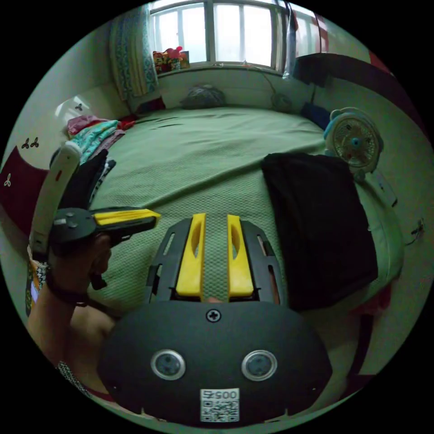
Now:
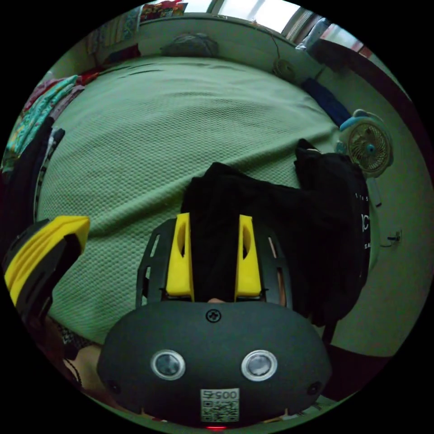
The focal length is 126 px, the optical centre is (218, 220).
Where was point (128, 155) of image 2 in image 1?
[157, 178]
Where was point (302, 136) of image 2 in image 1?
[275, 153]
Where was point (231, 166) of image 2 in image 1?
[212, 179]
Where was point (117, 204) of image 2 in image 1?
[148, 200]
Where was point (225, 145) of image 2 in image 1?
[212, 170]
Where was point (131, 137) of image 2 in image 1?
[160, 169]
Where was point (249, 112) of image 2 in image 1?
[235, 147]
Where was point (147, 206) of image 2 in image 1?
[163, 200]
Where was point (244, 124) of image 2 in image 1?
[230, 156]
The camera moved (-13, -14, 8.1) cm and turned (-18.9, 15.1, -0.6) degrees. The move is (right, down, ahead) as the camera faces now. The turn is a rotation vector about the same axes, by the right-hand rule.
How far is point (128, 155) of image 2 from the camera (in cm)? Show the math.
In image 1: (157, 178)
Lens distortion: too large to triangulate
Depth ~ 18.5 cm
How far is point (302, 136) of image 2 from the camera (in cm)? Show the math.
In image 1: (275, 153)
Lens distortion: too large to triangulate
Depth ~ 27.9 cm
